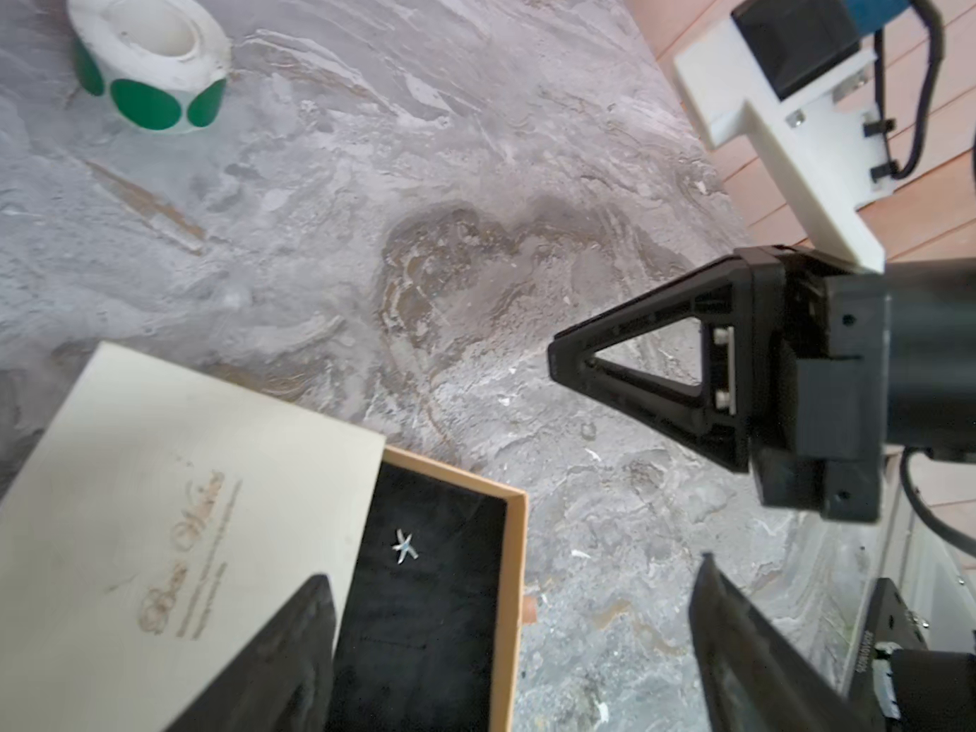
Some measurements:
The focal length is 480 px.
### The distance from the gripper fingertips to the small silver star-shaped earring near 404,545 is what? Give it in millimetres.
114 millimetres

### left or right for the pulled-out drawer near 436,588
left

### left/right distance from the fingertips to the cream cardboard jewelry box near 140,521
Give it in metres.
0.101 metres left

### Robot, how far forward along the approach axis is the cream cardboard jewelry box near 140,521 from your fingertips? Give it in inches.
1.2 inches

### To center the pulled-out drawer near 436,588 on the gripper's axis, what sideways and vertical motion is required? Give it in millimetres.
31 millimetres left and 92 millimetres down

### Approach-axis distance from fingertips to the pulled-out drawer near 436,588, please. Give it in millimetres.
65 millimetres

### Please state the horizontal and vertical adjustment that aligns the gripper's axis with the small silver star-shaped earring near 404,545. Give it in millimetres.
44 millimetres left and 77 millimetres down

